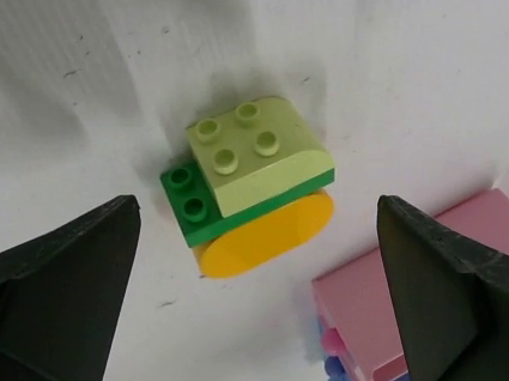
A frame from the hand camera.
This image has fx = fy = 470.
**How far are the fingers' ends from the pale yellow-green brick?**
approximately 0.9 in

